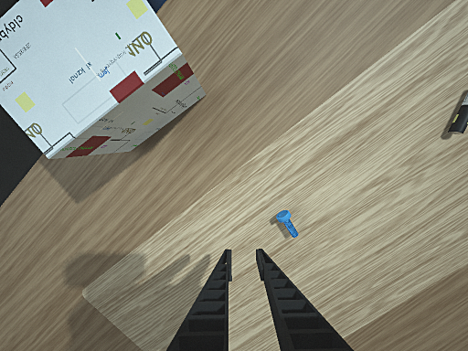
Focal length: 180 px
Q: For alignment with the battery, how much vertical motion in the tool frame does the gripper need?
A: 10.4 cm up
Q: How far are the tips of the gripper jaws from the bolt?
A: 7.4 cm
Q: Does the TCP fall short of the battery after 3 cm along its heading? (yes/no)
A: Yes
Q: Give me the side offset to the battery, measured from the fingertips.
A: 21.6 cm right
